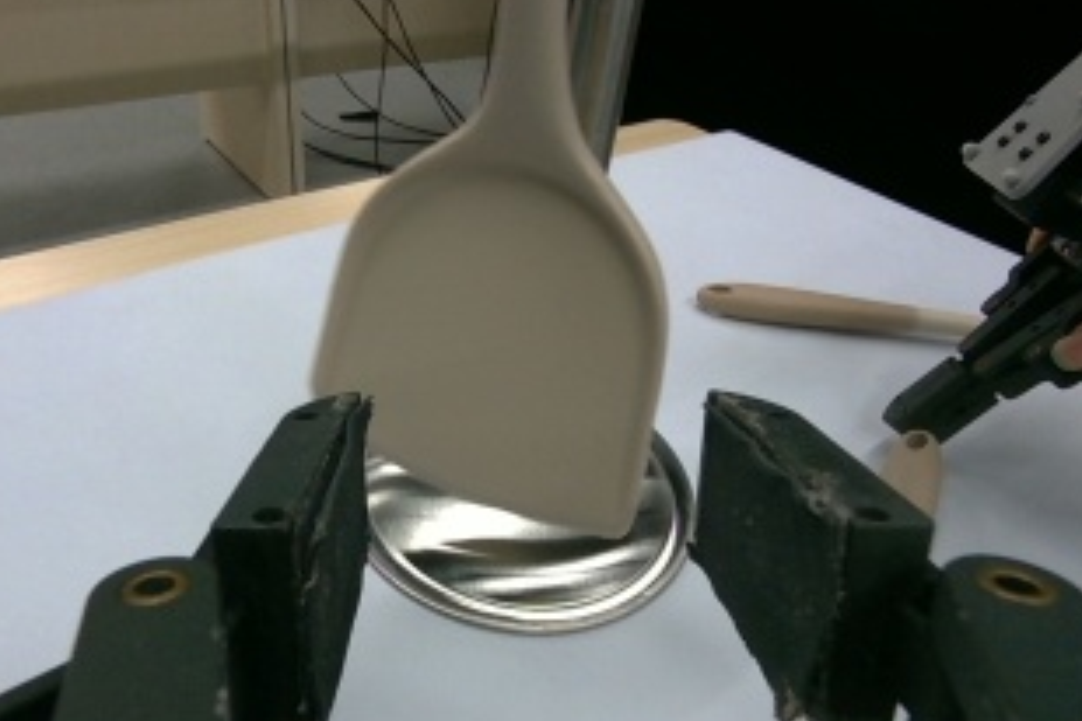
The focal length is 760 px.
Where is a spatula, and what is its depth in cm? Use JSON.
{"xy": [505, 369], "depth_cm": 19.5}
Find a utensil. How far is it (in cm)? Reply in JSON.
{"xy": [765, 302], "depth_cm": 43.0}
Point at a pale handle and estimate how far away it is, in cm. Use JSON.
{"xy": [912, 456], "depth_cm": 34.7}
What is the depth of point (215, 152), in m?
2.29
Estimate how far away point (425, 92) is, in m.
2.16
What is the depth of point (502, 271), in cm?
18.6
